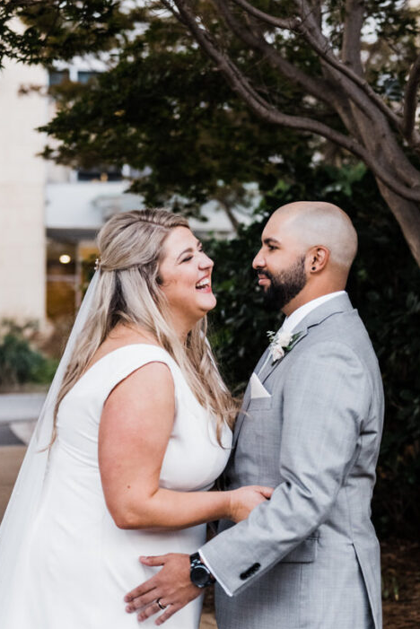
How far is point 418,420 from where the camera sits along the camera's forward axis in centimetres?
567

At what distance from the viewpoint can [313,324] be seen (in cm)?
275

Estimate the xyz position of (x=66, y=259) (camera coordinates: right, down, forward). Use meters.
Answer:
(-4.37, -1.67, 30.14)

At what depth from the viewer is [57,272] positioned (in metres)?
30.8

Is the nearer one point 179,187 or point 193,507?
point 193,507

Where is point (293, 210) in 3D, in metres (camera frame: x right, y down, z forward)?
(0.23, -0.29, 2.83)

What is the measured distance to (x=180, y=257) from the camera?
2837mm

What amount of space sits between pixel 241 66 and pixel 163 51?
610mm

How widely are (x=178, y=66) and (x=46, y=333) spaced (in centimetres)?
1826

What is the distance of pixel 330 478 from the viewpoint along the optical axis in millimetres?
2468

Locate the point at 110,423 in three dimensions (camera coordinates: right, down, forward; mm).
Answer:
(-256, 282, 2533)

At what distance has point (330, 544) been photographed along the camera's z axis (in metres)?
2.61

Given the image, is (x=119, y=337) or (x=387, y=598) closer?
(x=119, y=337)

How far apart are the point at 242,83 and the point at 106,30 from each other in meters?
0.96

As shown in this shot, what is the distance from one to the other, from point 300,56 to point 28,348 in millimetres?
16110

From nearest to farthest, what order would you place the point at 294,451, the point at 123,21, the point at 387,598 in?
the point at 294,451
the point at 387,598
the point at 123,21

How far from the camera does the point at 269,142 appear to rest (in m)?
7.46

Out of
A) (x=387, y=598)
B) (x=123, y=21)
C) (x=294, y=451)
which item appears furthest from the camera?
(x=123, y=21)

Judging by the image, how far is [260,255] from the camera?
2862mm

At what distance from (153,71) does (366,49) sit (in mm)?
4167

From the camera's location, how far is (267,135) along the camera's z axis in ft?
24.4

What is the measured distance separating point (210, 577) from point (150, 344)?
64 centimetres

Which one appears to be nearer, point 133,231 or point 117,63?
point 133,231
